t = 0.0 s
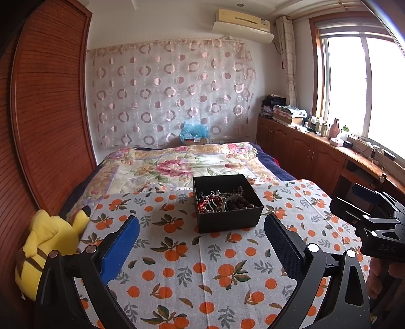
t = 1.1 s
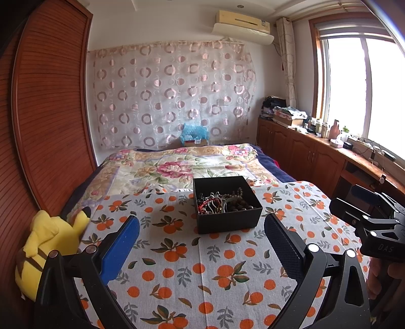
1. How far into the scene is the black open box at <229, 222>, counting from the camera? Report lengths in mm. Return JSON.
{"estimate_mm": 288}
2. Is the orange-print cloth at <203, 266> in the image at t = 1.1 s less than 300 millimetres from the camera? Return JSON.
{"estimate": true}
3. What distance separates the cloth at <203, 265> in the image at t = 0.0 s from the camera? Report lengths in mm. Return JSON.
{"estimate_mm": 231}
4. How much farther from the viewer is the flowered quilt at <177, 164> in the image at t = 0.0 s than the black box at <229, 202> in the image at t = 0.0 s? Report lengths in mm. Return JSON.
{"estimate_mm": 865}
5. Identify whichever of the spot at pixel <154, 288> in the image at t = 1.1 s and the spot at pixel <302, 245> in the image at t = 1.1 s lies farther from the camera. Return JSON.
{"estimate": "spot at pixel <154, 288> in the image at t = 1.1 s"}
